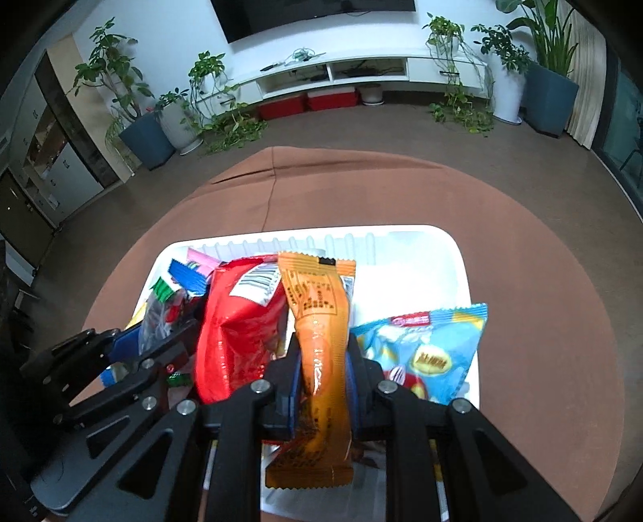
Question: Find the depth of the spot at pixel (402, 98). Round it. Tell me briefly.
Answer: 135 cm from the camera.

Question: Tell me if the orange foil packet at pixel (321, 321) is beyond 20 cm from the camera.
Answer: Nope

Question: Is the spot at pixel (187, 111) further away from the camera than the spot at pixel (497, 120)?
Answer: Yep

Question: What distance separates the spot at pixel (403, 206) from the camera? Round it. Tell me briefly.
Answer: I'd estimate 21 cm.

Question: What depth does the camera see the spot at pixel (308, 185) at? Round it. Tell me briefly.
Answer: Estimated at 25 cm.

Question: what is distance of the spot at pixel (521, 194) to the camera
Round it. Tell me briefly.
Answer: About 77 cm.

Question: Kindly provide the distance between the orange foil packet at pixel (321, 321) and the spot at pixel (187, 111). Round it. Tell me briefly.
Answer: My estimate is 207 cm.

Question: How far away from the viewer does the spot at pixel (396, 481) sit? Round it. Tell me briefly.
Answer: I'd say 4 cm.

